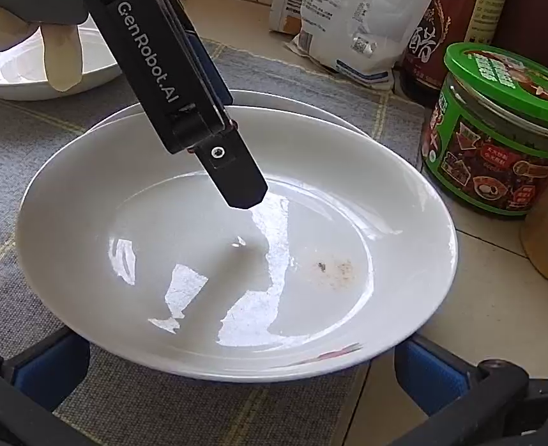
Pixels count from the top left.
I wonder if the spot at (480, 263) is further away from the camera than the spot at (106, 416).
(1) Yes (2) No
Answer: 1
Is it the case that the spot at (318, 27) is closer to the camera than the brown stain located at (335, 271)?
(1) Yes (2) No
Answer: 2
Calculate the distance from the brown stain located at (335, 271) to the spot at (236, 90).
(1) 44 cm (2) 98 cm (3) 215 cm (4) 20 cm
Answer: 4
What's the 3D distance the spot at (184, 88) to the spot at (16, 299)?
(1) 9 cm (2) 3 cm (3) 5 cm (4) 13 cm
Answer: 4
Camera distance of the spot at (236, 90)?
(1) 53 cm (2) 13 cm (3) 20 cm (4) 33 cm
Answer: 4
